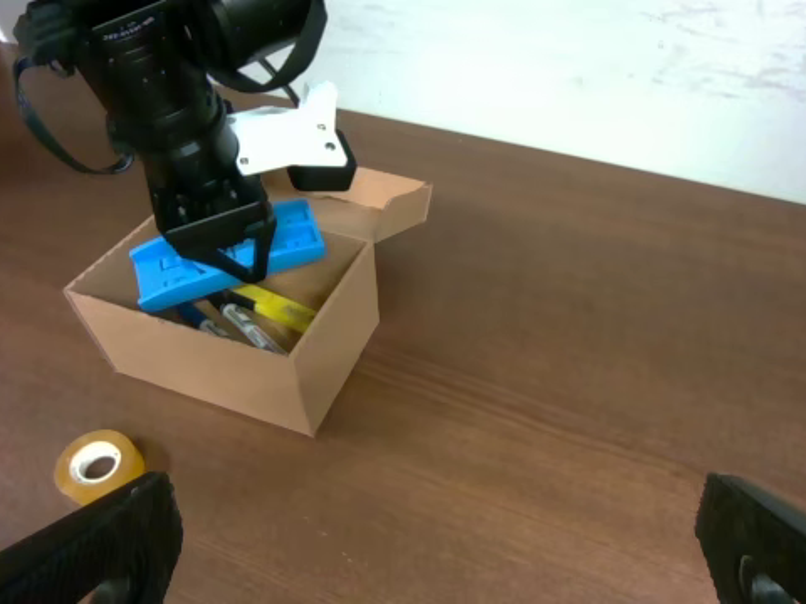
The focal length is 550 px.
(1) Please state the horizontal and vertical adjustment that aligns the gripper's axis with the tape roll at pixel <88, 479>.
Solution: Move the gripper 267 mm to the left and 218 mm down.
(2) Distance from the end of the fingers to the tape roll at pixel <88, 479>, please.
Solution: That's about 418 mm.
